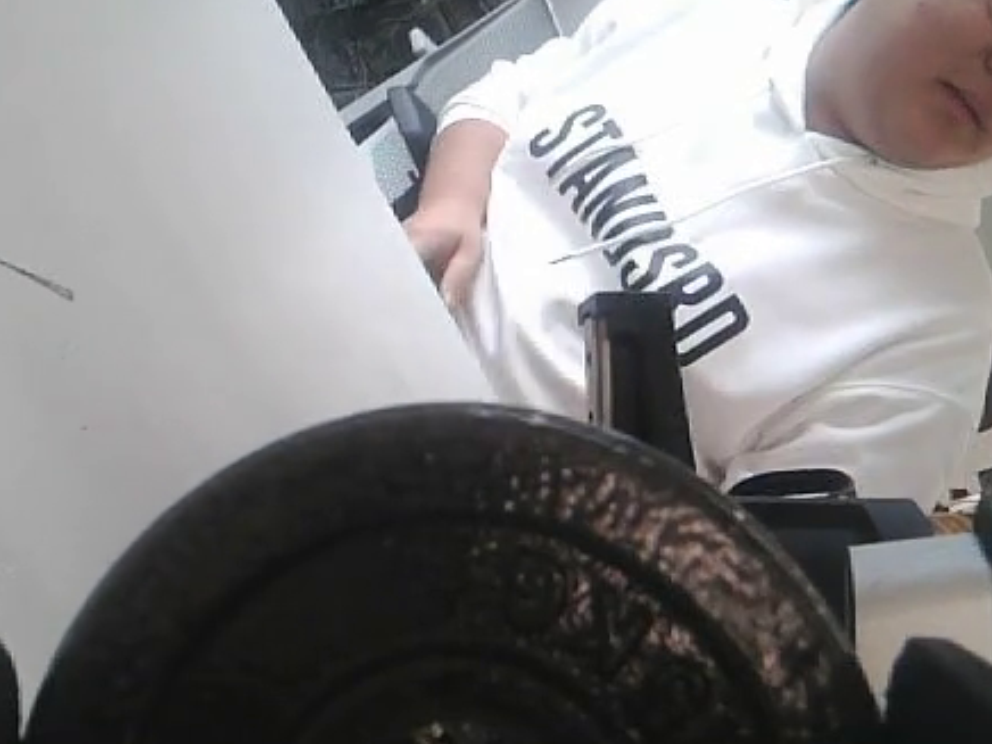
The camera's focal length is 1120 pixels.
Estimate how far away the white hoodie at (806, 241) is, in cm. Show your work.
Real span: about 35.1 cm
Edge pixels: (487, 219), (982, 254)
Span in the image = sqrt((982 - 487)^2 + (254 - 219)^2) = 496 px
Depth = focal length * real span / span in the image = 1120 * 35.1 / 496 = 79.3 cm
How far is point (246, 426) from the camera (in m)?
0.392
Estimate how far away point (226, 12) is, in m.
0.579
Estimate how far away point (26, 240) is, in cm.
32.8
